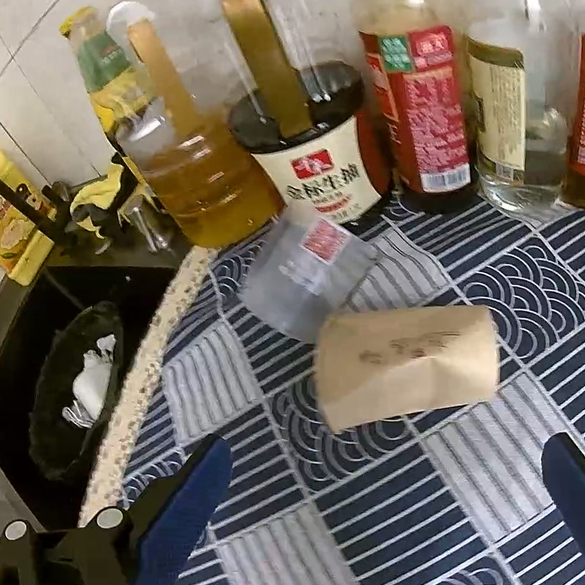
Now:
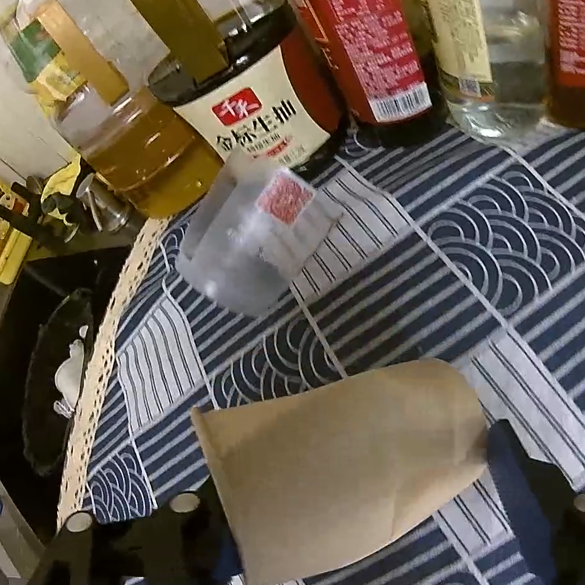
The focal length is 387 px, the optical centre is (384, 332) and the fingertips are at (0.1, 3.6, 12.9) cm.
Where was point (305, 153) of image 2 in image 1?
[359, 210]
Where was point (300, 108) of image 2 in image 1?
[362, 172]
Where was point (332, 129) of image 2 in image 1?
[383, 191]
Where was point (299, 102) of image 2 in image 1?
[362, 167]
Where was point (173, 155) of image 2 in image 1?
[234, 193]
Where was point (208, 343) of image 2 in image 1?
[266, 366]
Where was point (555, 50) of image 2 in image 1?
[575, 145]
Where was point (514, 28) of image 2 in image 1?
[545, 122]
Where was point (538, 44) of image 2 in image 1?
[562, 138]
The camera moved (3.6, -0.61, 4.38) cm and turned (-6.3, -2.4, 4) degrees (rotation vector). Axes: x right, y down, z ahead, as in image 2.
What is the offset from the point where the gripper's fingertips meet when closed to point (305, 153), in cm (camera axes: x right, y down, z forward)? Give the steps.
In image 1: (359, 210)
Lens distortion: too large to triangulate
Depth by eye ≈ 22.3 cm
Right of the camera ≈ -5.0 cm
Down from the camera ≈ -11.3 cm
From the fingertips = (right, down, depth) - fingertips = (-5.0, -11.3, 22.3) - (0.1, 3.6, 12.9) = (-5.1, -14.9, 9.4) cm
If I closed now, would that point be between the fingertips? no
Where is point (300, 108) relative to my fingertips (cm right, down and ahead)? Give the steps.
In image 1: (362, 172)
Lens distortion: too large to triangulate
Depth by eye ≈ 19.8 cm
Right of the camera ≈ -5.0 cm
Down from the camera ≈ -13.3 cm
From the fingertips = (right, down, depth) - fingertips = (-5.0, -13.3, 19.8) - (0.1, 3.6, 12.9) = (-5.1, -16.9, 6.9) cm
If I closed now, would that point be between the fingertips? no
